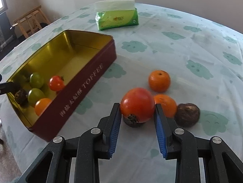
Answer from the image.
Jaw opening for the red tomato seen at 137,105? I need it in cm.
2.9
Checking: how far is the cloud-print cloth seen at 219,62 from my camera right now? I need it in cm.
27.0
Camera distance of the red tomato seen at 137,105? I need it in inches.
4.0
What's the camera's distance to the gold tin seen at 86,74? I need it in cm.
20.1
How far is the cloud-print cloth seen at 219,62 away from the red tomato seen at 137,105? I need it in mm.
270
